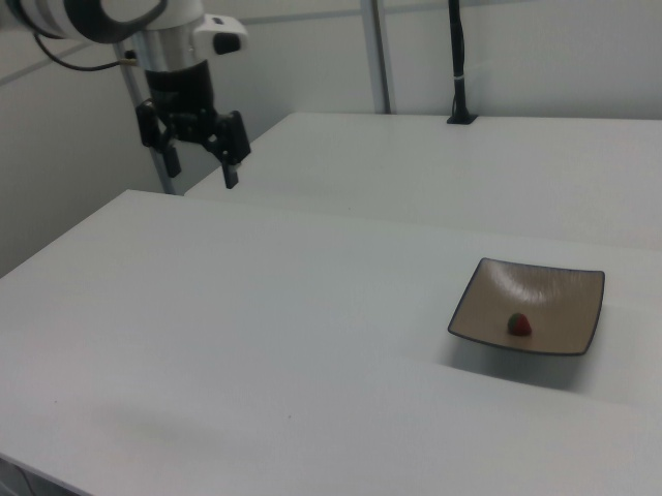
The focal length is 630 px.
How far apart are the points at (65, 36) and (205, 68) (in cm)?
16.4
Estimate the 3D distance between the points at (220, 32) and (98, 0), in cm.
15.9
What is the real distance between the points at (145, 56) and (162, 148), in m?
0.15
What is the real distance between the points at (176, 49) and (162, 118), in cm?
12.1
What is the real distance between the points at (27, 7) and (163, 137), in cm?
22.9
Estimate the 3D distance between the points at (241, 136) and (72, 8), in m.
0.25
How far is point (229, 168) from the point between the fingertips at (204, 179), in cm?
5.8
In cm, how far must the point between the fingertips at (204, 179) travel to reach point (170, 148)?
6.1
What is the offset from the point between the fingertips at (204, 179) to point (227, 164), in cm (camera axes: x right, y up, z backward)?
3.9, 1.3, 5.1
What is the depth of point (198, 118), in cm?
77.1
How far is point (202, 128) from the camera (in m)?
0.78
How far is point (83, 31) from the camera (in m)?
0.60
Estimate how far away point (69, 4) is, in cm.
58.1
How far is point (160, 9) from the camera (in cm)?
65.0
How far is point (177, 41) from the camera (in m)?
0.69
